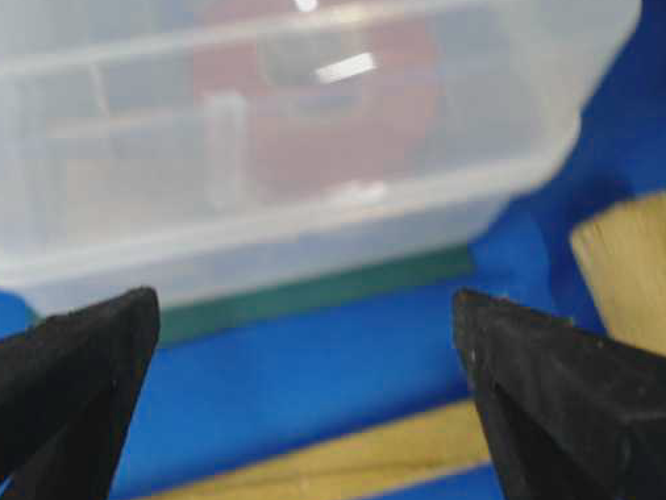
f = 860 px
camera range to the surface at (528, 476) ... 12.2 cm
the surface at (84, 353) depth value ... 11.7 cm
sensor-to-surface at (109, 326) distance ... 12.7 cm
